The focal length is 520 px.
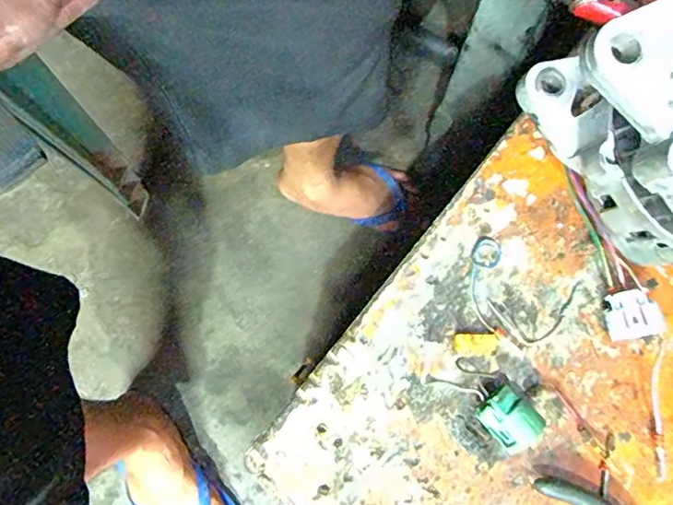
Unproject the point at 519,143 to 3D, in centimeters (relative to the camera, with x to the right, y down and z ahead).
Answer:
(12.0, -7.2, 33.8)

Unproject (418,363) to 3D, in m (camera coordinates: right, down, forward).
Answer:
(0.047, 0.064, 0.295)

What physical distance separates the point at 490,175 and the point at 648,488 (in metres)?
0.199

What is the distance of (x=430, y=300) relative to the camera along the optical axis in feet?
1.001

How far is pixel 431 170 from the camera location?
79.3 centimetres

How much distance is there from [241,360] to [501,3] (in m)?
0.576

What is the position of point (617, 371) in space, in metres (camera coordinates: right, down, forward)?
(0.164, 0.070, 0.301)

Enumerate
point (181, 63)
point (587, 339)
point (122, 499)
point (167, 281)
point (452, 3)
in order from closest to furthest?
point (587, 339) → point (181, 63) → point (122, 499) → point (167, 281) → point (452, 3)

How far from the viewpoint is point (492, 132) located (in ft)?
2.106

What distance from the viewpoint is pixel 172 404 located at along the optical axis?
2.456ft

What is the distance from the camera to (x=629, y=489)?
0.283m

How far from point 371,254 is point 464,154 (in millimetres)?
213

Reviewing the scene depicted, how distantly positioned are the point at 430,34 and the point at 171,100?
602mm

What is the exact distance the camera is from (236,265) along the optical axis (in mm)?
815

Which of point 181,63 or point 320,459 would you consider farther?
point 181,63

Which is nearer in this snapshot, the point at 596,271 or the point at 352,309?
the point at 596,271

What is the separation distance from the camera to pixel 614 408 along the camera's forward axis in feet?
0.966

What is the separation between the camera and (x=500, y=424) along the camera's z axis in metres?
0.271

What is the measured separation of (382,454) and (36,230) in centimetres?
73.8

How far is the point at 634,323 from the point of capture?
290 mm

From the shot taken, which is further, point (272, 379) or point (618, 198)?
point (272, 379)

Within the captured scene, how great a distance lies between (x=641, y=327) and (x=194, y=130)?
0.396 m

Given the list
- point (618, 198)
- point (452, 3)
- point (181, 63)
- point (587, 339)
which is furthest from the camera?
point (452, 3)
